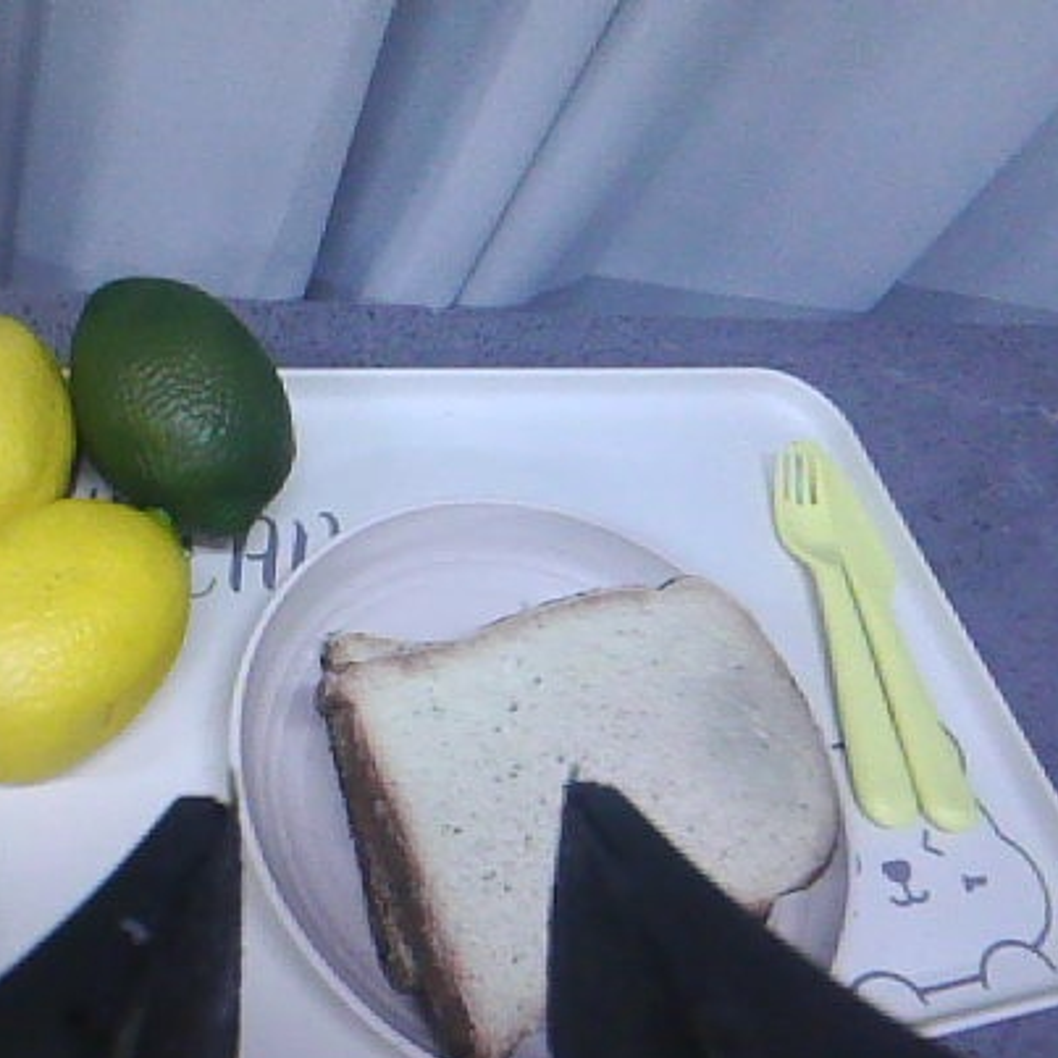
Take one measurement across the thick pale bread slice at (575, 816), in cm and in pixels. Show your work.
Real size: about 14.1 cm
Edges: (363, 866), (826, 758)
Size in the image = sqrt((826 - 363)^2 + (866 - 758)^2) = 475 px
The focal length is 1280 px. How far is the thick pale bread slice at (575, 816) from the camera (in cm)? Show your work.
Distance = focal length * real size / size in the image = 1280 * 14.1 / 475 = 38.0 cm
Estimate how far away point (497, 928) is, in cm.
33.0
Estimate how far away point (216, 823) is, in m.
0.11
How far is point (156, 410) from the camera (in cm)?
36.2
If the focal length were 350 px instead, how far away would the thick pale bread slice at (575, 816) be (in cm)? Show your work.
Distance = focal length * real size / size in the image = 350 * 14.1 / 475 = 10.4 cm
